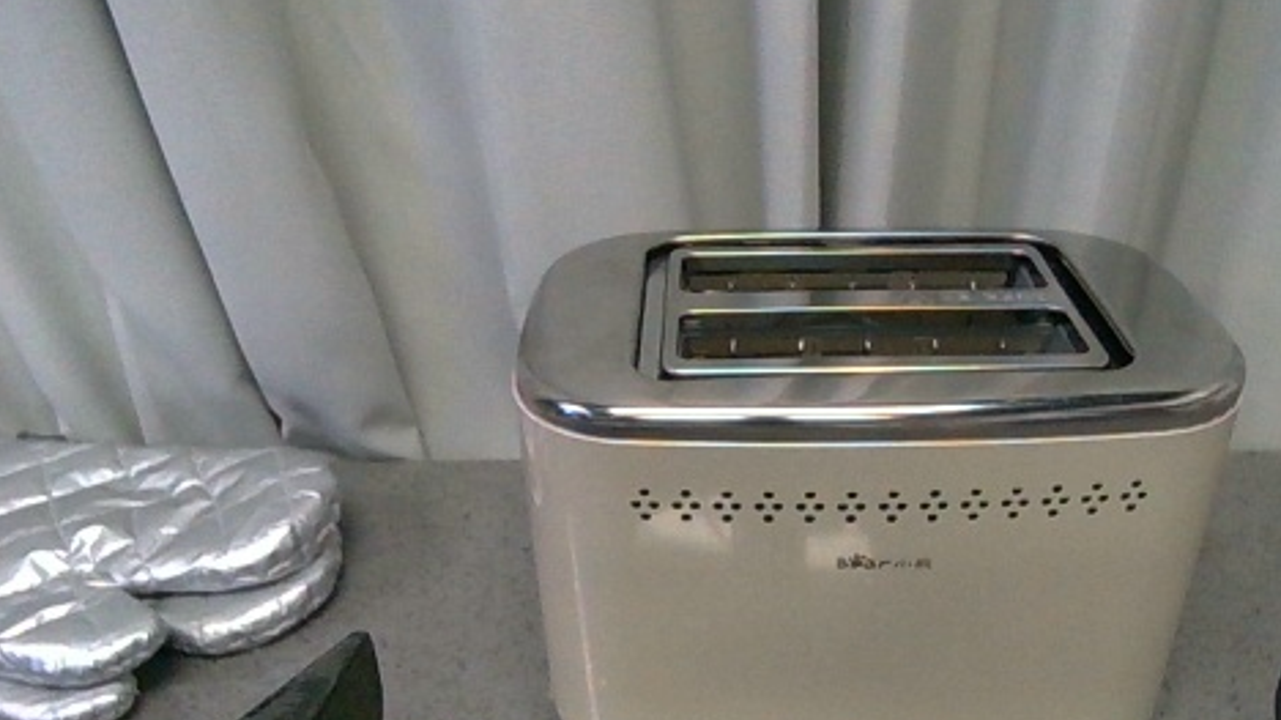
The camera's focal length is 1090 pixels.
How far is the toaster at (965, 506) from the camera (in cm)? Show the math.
True span ≈ 23.3 cm
Opposite edges: (529, 506), (1208, 506)
Span in the image = 1208 - 529 = 679 px
Depth = focal length × true span / span in the image = 1090 × 23.3 / 679 = 37.4 cm
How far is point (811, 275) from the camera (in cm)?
45.0
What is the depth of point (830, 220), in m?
0.59
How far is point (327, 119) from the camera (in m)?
0.56
